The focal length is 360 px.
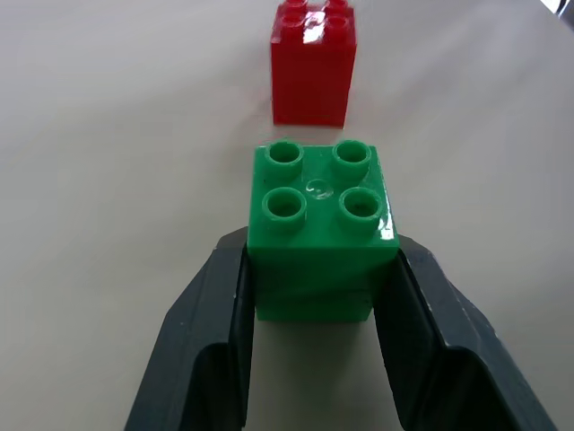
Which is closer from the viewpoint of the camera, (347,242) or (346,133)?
(347,242)

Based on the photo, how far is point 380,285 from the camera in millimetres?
80

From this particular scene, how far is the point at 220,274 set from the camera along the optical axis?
0.219ft

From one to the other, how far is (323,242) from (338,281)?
13mm

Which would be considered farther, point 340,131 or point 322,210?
point 340,131

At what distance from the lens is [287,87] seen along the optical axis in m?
0.146

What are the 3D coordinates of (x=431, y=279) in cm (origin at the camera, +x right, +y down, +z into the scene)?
(2.7, 1.2, 6.6)

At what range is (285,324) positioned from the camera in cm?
9.6

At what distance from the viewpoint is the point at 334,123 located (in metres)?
0.156

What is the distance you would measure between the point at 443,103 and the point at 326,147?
101 mm

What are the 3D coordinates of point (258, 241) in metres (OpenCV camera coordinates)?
(-0.006, 0.005, 0.071)

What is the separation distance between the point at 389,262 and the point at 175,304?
43 millimetres

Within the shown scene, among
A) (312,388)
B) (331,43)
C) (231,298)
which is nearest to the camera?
(231,298)

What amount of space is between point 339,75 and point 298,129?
30 mm

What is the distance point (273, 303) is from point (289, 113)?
97 millimetres

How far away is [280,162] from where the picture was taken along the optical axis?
0.289 feet

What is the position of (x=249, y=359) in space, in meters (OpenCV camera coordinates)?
(-0.008, 0.029, 0.072)

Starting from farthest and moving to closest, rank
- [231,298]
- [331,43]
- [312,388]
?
[331,43], [312,388], [231,298]

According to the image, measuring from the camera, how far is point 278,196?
0.246 ft

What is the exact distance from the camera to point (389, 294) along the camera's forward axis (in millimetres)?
77

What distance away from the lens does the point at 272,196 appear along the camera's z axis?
0.243ft

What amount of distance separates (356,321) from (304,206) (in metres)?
0.041
